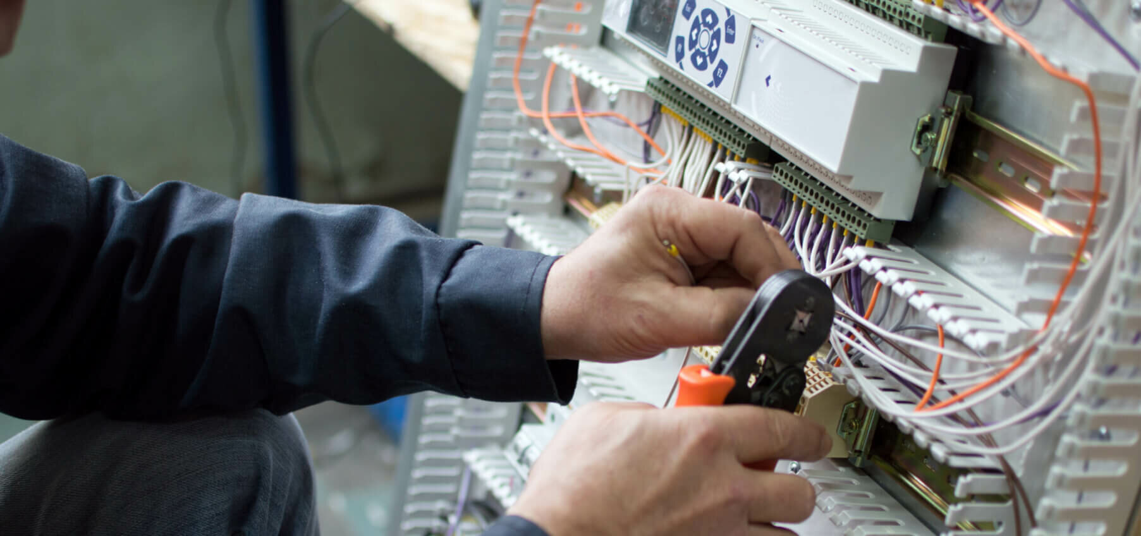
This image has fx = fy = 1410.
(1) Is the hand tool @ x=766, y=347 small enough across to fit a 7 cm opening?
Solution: yep
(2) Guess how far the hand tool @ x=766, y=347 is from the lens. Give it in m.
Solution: 0.803 m
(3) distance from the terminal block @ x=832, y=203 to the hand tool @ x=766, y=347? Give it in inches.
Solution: 6.0 in
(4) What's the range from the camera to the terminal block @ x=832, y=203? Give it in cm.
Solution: 91.3 cm
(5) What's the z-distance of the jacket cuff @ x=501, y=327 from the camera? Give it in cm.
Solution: 91.3 cm
